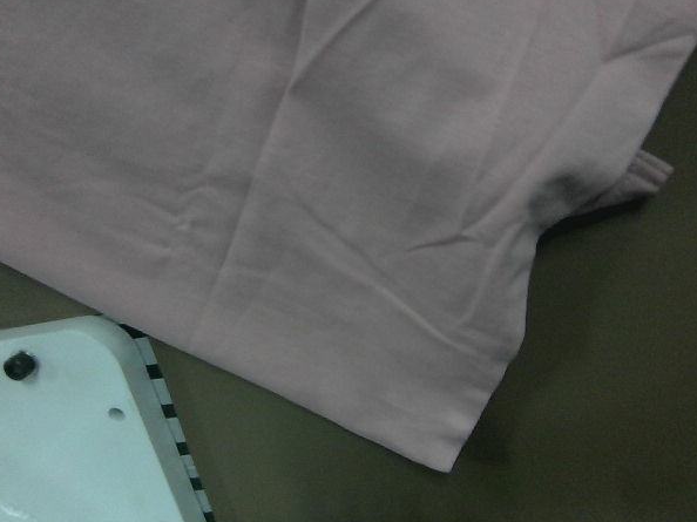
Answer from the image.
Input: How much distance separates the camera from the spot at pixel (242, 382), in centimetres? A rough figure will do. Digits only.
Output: 23
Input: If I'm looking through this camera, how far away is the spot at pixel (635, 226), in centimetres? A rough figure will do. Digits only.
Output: 18
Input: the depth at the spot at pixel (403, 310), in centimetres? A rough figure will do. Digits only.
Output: 20
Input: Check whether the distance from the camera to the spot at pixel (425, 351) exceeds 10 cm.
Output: Yes.
